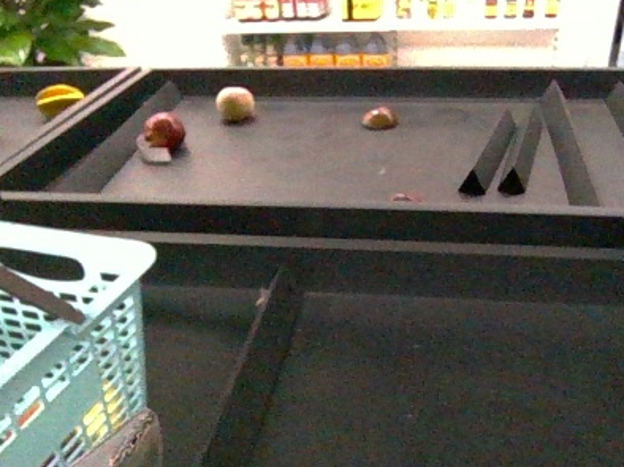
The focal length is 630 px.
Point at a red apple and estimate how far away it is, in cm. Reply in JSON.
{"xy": [165, 129], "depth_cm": 126.7}
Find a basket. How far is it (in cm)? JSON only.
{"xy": [38, 387], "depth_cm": 45.7}
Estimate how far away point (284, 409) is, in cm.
67.4
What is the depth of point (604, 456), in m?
0.608
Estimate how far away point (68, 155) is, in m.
1.237
